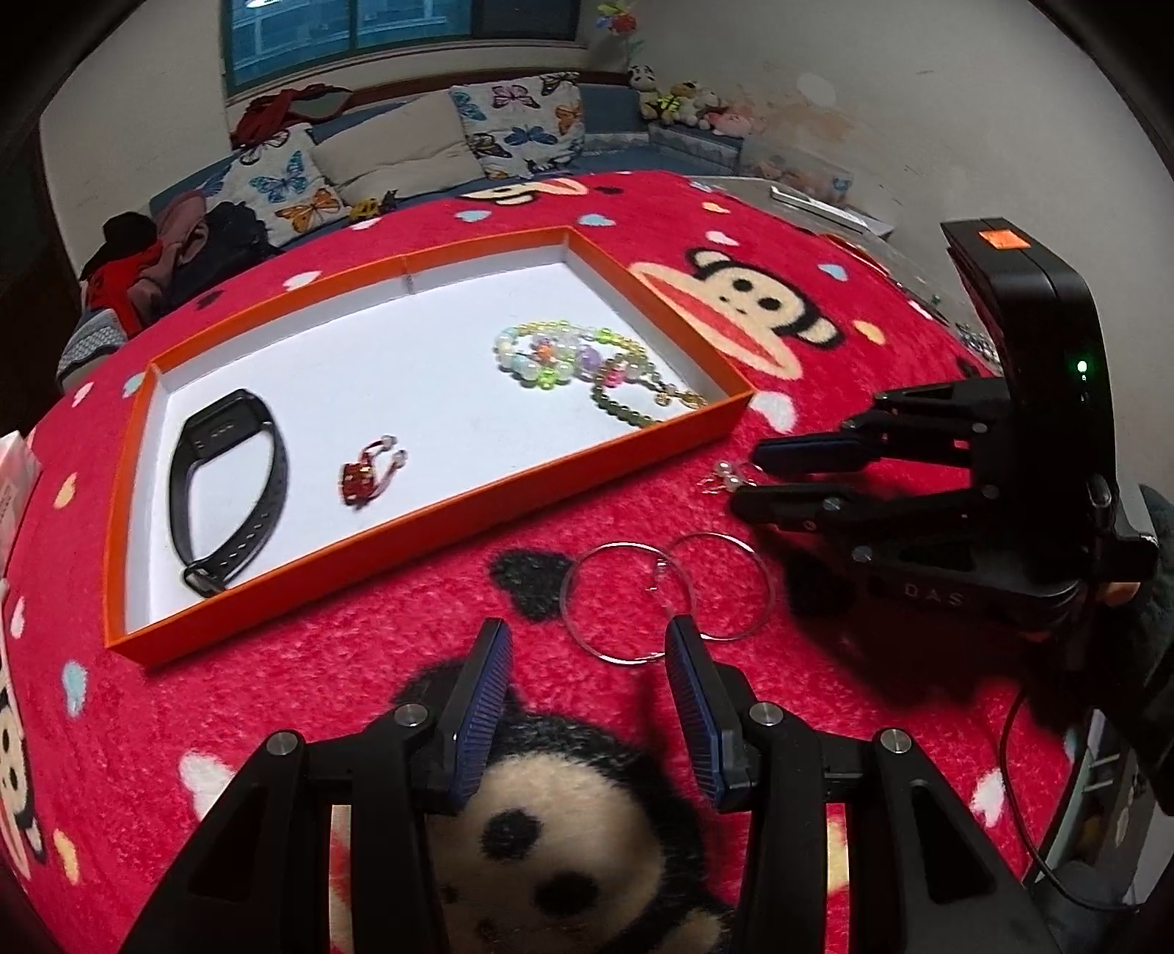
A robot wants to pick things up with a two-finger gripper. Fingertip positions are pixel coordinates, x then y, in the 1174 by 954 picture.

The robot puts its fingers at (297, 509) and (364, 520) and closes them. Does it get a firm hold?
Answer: No

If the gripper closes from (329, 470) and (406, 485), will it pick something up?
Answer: Yes

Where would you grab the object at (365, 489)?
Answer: [[331, 477], [401, 478]]

